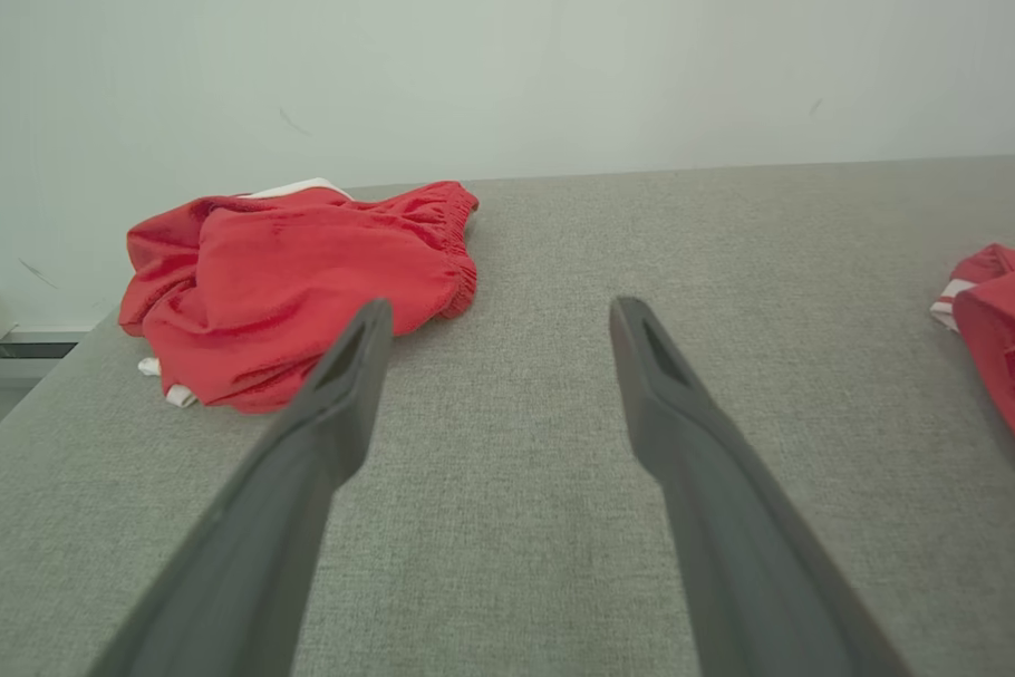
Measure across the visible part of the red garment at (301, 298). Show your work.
Real size: about 19.7 cm
Opposite edges: (120, 314), (475, 284)
Size in pixels = sqrt((475 - 120)^2 + (314 - 284)^2) = 356 px
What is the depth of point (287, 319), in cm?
25.2
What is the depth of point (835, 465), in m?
0.207
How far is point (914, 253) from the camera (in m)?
0.304
